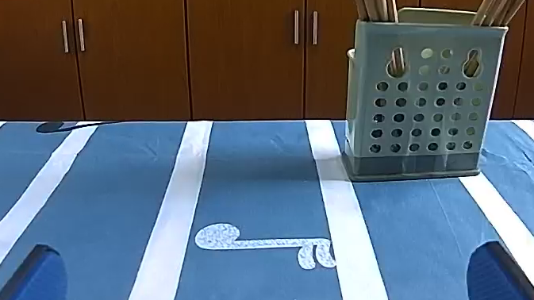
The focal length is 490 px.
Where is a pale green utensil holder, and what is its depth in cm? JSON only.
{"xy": [418, 122], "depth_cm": 41.0}
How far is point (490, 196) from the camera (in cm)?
39.4
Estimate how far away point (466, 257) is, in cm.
31.7
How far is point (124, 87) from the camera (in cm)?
158.7
